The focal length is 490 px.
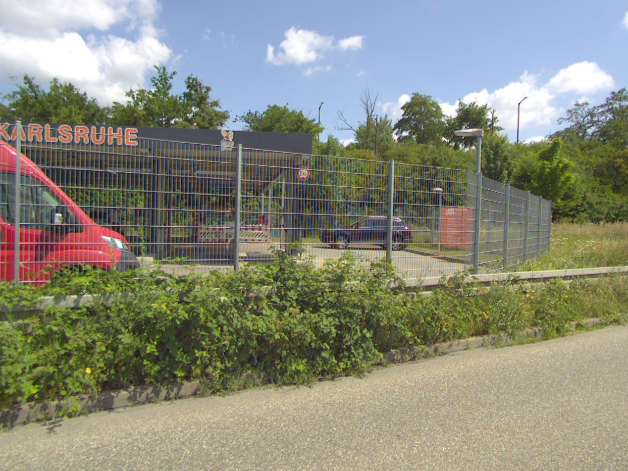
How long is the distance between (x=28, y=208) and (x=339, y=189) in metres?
31.6

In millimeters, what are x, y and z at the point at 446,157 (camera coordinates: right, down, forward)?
(11621, -6634, 43821)

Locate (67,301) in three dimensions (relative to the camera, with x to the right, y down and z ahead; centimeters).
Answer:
(-221, 57, 423)

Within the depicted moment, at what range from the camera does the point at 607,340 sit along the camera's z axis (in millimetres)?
7129

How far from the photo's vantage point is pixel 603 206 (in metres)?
36.7

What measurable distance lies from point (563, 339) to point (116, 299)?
19.4 ft

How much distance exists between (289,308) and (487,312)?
3.12m

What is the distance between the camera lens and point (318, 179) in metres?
35.7

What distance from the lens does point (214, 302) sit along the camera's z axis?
4.57 meters

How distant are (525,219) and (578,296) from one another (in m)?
5.77

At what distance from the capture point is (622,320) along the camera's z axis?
8488mm

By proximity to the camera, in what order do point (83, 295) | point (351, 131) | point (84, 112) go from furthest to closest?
point (351, 131)
point (84, 112)
point (83, 295)

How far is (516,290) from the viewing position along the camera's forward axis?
7.68m

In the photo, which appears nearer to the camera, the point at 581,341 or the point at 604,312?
the point at 581,341

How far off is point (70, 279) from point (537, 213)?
48.1 ft

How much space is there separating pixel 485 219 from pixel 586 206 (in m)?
30.9

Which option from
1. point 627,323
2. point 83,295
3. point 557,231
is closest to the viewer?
point 83,295

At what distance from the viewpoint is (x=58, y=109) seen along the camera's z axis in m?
40.9

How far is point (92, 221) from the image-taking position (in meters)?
6.67

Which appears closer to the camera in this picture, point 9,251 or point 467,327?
point 9,251

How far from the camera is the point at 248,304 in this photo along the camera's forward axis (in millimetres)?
5094

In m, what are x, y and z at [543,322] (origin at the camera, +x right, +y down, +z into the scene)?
(3.32, 1.22, 7.36)

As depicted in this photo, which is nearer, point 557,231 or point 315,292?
point 315,292
